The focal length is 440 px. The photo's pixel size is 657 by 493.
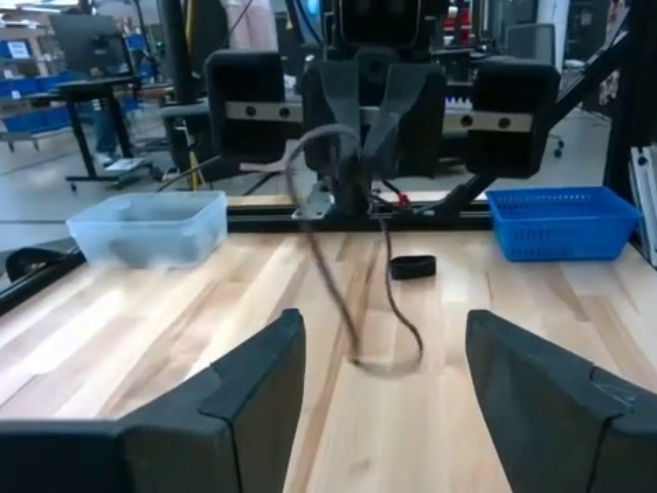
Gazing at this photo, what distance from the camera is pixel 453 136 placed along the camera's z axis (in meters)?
0.253

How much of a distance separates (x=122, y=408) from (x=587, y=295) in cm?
43.6

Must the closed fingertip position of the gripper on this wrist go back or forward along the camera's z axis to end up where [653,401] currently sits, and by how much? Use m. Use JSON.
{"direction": "back", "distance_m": 0.048}

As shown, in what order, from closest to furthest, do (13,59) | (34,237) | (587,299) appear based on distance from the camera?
(587,299) < (34,237) < (13,59)

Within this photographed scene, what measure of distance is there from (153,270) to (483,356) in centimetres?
55.6

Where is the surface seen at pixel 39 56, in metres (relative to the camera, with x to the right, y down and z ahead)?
(-2.813, -1.844, 4.414)

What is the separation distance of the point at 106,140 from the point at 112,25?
39.77 inches

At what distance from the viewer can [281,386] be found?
82 millimetres

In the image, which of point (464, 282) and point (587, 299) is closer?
point (587, 299)

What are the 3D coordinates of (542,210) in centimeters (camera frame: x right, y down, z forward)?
(28.1, -4.7, 56.8)

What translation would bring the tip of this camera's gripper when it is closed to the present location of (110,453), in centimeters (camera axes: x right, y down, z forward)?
(-3.2, -0.3, -7.3)

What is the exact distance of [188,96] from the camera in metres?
1.067

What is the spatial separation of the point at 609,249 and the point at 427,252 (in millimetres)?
204

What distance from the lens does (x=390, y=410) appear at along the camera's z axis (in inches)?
12.71

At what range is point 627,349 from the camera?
353 millimetres

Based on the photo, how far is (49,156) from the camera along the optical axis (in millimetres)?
5373

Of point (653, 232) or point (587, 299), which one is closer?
point (587, 299)

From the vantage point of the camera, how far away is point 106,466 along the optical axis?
1.44 inches

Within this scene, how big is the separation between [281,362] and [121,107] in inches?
179.34

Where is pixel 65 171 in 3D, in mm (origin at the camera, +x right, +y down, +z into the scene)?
(-2780, -787, 4783)

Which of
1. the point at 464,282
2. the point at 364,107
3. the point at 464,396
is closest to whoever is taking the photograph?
the point at 364,107

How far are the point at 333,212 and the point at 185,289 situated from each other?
23.8 centimetres

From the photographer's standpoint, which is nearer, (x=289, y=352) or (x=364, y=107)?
(x=289, y=352)

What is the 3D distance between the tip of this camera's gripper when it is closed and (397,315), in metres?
0.332

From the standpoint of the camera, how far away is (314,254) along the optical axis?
563 millimetres

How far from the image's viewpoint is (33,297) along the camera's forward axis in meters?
0.549

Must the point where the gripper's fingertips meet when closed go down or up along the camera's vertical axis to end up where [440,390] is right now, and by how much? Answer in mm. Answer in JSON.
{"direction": "down", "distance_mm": 91}
